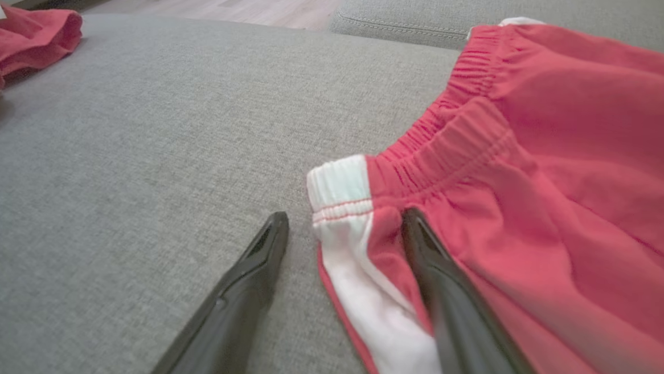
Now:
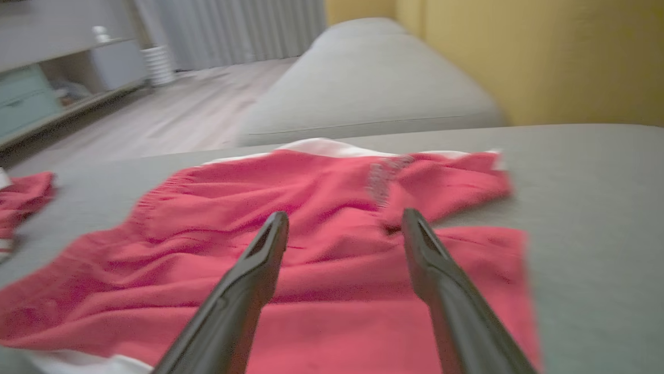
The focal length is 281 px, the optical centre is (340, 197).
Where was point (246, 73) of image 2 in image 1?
out of view
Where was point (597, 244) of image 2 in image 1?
out of view
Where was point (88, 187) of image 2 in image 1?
[117, 46]
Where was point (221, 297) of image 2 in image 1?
on the gripper
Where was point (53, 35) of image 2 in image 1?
out of view
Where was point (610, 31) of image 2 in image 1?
out of view
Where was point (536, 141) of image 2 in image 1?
out of view
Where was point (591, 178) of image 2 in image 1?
out of view
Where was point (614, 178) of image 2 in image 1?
out of view
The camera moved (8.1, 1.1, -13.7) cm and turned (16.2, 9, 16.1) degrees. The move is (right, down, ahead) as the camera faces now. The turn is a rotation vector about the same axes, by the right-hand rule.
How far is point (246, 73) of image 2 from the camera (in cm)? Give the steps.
In image 1: out of view, so can't triangulate
Depth by eye: about 284.9 cm
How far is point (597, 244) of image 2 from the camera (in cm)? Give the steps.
In image 1: out of view, so can't triangulate
Depth by eye: about 18.4 cm
